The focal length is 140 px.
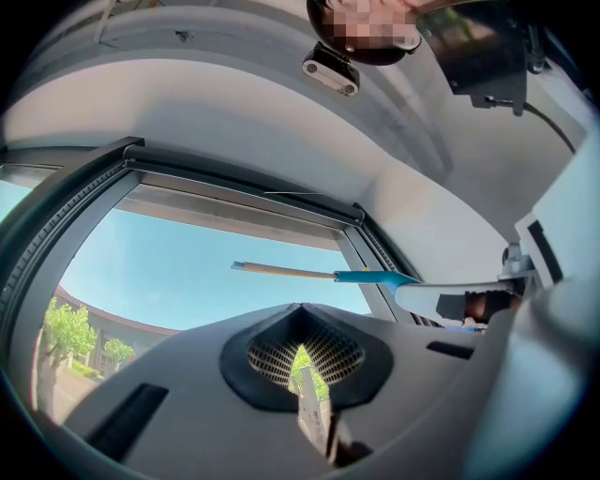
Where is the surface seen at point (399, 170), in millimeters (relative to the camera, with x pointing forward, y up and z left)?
(456, 256, -385)

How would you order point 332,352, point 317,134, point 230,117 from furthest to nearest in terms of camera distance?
point 317,134, point 230,117, point 332,352

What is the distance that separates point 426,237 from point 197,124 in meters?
0.764

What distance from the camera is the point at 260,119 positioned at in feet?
1.082

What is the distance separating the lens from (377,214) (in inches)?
21.19

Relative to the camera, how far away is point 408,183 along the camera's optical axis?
42.5 cm

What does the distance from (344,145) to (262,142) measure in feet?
0.913

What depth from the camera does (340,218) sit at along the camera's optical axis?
0.494 m

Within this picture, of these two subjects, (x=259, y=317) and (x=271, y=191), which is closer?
(x=259, y=317)

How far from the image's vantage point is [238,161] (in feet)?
1.323

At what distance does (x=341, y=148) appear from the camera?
0.440 m

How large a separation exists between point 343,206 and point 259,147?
35.9 cm

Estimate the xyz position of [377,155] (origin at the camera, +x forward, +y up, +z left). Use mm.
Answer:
(475, 320, -302)

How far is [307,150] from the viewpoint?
42.6 centimetres

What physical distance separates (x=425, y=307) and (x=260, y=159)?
507 mm

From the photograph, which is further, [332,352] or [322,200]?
[322,200]

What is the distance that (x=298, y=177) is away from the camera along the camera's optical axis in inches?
19.33

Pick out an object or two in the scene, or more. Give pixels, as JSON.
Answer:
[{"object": "squeegee", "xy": [308, 273]}]
